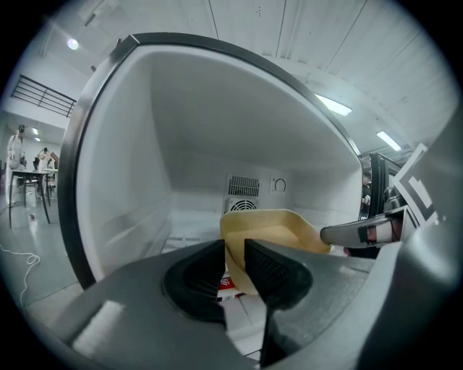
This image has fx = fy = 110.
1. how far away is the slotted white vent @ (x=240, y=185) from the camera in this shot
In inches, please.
10.9
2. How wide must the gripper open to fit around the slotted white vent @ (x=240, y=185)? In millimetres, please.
47
